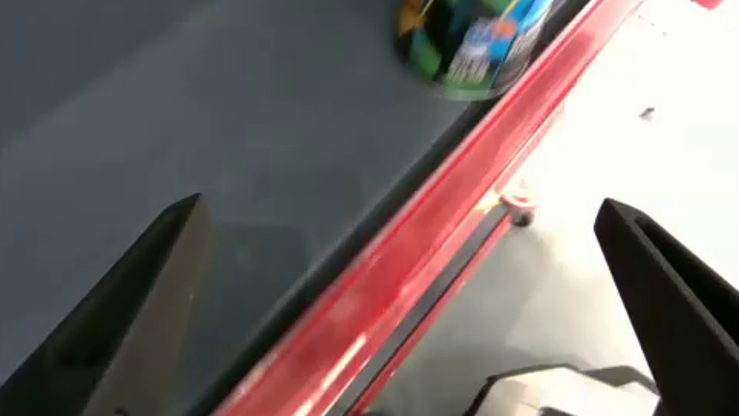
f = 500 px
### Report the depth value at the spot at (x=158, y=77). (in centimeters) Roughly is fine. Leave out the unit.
23

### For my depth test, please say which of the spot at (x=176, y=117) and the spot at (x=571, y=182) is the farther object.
spot at (x=571, y=182)

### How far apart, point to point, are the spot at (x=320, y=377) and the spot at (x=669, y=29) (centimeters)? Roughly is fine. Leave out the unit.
186

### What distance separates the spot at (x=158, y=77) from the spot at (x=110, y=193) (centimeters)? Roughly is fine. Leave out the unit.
6

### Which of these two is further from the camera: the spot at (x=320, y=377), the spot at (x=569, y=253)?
spot at (x=569, y=253)

